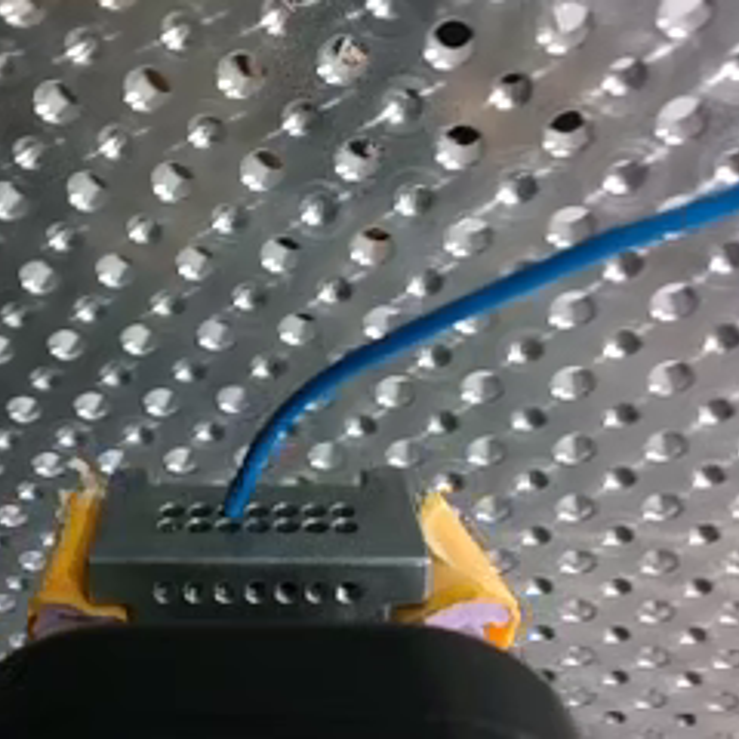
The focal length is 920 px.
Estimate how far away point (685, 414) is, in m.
0.212
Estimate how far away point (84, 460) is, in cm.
25.9
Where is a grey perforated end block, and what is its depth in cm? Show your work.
Position in the image: (321, 561)
Edges: (93, 546), (423, 546)
Apparent size = 423 - 93 = 330 px
Physical size ~ 3.9 cm
Depth = focal length * physical size / apparent size = 920 * 3.9 / 330 = 10.9 cm
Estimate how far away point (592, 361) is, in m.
0.208
